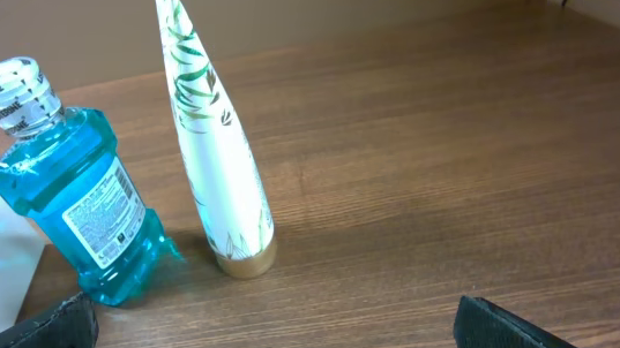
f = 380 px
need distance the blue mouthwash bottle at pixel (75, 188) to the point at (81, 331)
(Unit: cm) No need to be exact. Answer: Just about 16 cm.
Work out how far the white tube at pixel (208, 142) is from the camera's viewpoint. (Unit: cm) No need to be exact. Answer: That's 20 cm.
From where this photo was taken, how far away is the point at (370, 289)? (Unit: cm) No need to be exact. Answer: Close to 27 cm.
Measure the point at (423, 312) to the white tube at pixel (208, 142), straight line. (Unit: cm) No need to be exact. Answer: ~18 cm
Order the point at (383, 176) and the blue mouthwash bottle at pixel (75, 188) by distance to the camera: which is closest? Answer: That would be the blue mouthwash bottle at pixel (75, 188).
